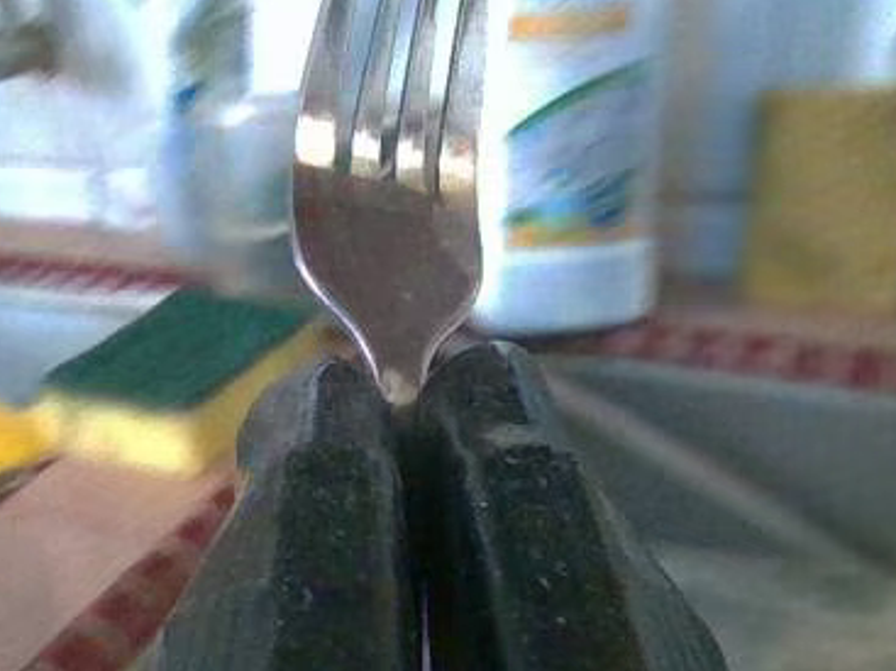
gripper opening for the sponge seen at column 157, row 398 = 98 mm
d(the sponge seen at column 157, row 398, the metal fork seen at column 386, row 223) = 217 mm
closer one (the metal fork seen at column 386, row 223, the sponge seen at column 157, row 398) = the metal fork
